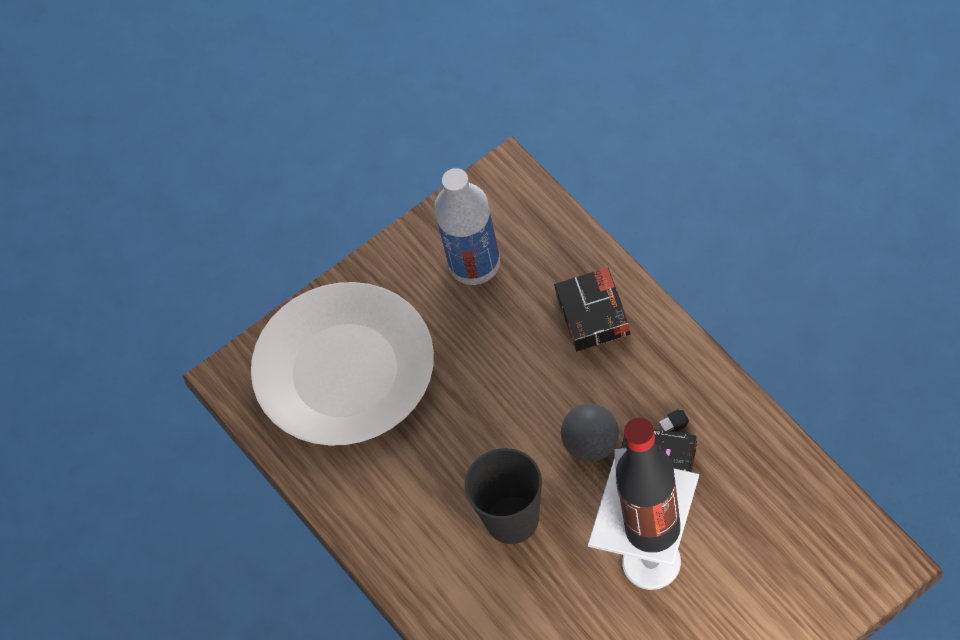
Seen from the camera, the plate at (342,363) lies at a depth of 3.23 m.
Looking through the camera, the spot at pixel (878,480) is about 3.89 m away.
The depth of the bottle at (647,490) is 2.78 m.
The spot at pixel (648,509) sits 2.81 m from the camera.
